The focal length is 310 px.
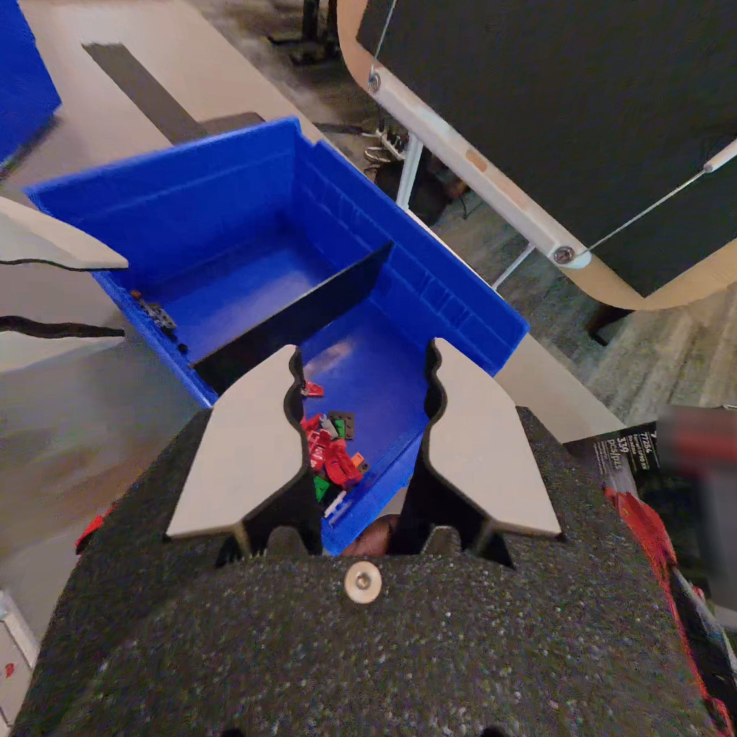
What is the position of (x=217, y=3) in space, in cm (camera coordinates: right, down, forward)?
(-90.2, -217.4, 184.1)

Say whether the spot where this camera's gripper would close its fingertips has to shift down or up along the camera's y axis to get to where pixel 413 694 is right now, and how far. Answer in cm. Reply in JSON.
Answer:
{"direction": "down", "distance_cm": 5.1}

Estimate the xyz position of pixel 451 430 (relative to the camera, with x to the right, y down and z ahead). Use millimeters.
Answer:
(22, 17, 83)

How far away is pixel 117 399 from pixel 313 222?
24.6cm

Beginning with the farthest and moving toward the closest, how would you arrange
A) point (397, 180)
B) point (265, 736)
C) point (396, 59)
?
1. point (397, 180)
2. point (396, 59)
3. point (265, 736)

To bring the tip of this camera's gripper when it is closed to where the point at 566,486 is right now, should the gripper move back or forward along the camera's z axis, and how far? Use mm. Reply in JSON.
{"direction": "back", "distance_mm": 75}

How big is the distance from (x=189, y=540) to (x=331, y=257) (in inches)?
12.93

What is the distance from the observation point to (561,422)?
0.353 meters

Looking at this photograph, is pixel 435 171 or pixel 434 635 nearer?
pixel 434 635

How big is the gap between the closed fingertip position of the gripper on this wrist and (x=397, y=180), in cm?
164.6

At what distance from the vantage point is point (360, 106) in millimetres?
1796

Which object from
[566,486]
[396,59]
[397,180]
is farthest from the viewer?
[397,180]

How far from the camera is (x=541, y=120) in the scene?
19.4 centimetres

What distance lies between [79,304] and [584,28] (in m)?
0.401

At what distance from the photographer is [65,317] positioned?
0.259 meters

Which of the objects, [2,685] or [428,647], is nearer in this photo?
[428,647]

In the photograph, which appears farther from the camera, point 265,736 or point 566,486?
point 566,486

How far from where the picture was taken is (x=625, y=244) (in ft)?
0.644

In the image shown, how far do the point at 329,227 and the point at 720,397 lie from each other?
87.74 inches

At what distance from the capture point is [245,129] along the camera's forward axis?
0.258 metres

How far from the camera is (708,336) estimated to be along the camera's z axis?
5.799ft

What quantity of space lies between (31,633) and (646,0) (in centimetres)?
48.0

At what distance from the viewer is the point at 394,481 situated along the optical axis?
0.209 m

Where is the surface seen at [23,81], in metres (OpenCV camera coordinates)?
(-0.319, -0.266, 0.287)

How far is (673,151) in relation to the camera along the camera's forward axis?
16.9 cm

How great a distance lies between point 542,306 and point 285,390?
1683 millimetres

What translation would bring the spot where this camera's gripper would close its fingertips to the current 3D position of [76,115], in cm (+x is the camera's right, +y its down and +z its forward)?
(-32.4, -27.3, 20.1)
